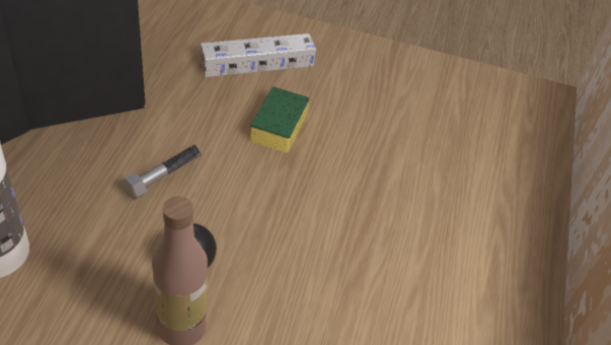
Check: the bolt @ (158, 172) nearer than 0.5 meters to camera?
no
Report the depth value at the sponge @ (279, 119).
1.11 meters
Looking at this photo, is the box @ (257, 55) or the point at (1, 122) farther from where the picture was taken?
the box @ (257, 55)
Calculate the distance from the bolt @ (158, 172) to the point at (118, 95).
0.16 meters
